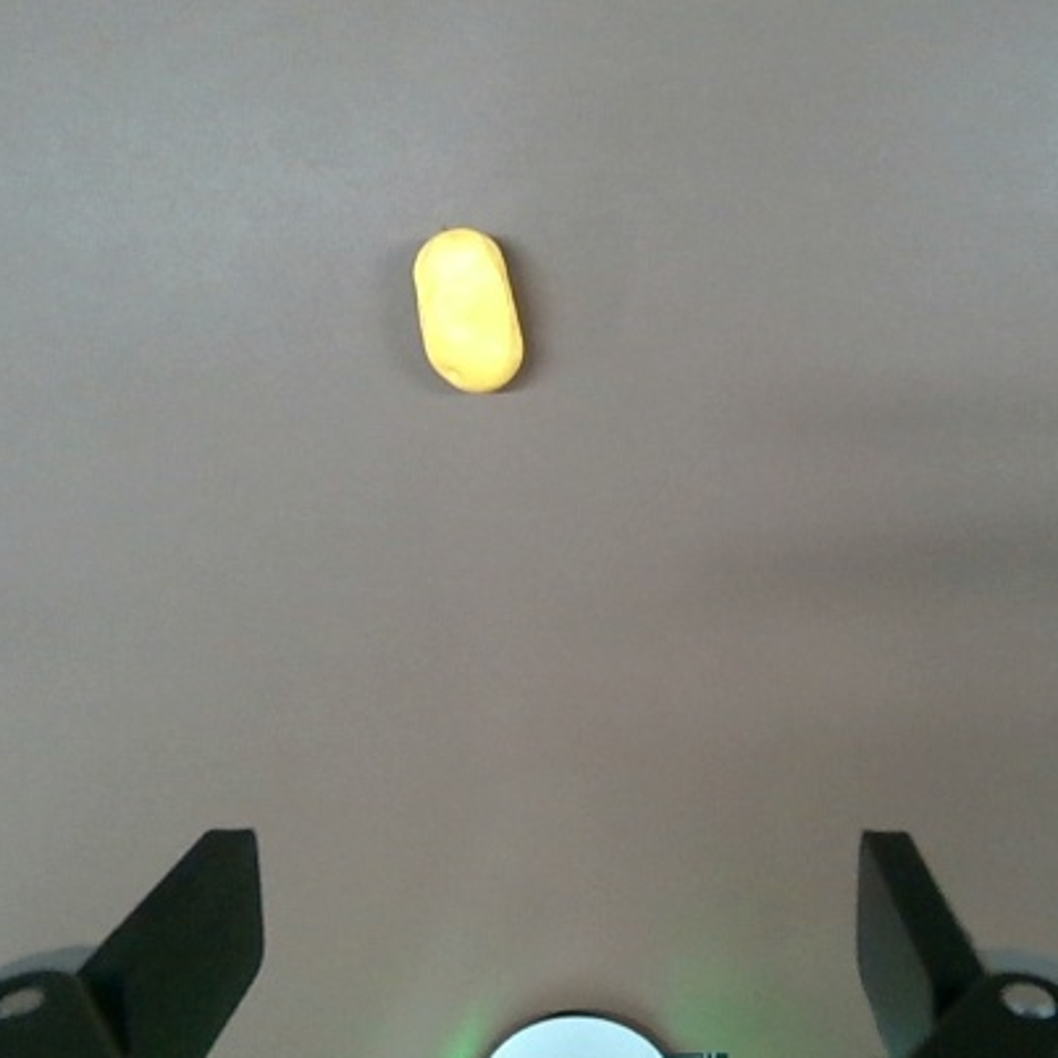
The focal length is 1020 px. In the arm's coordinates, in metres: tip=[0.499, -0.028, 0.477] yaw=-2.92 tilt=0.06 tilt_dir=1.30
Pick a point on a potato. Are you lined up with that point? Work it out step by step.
Potato: at (468, 311)
Going straight down, the gripper lands at: (629, 510)
Offset right in the picture ≈ -0.080 m
Offset up in the picture ≈ 0.118 m
Picture right, in the arm's axes = (cos(yaw), sin(yaw)) = (cos(-2.92), sin(-2.92)) = (-0.976, -0.220)
Picture up, in the arm's axes = (-sin(yaw), cos(yaw)) = (0.220, -0.976)
Move = offset right * picture right + offset up * picture up = -0.080 * (-0.976, -0.220) + 0.118 * (0.220, -0.976) = (0.104, -0.098) m
Target = tip + move = (0.499, -0.028) + (0.104, -0.098) = (0.603, -0.126) m
Distance to move = sqrt(0.104^2 + (-0.098)^2) = 0.143 m
Lined up (within 0.02 m)? 0.143 >= 0.02, so no
